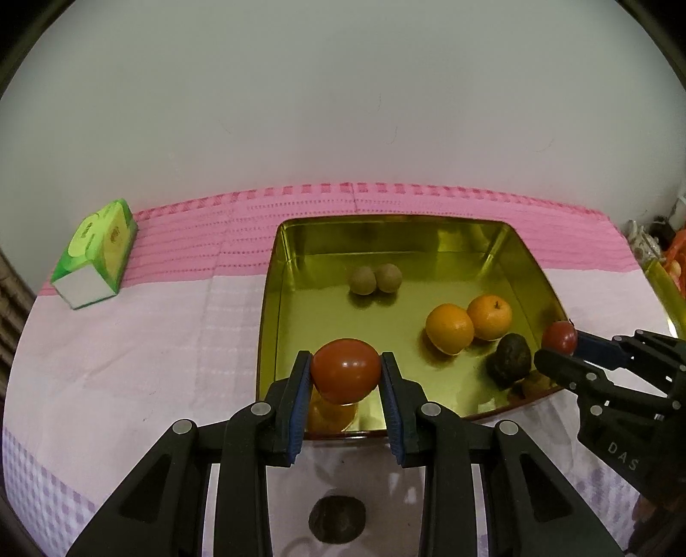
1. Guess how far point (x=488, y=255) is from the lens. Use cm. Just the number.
26.2
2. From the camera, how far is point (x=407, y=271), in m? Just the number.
0.250
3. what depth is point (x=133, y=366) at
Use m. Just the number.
0.176
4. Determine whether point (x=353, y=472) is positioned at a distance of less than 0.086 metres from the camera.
no
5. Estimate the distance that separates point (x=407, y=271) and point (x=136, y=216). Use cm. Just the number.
41.3
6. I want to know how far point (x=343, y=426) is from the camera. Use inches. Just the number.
6.4
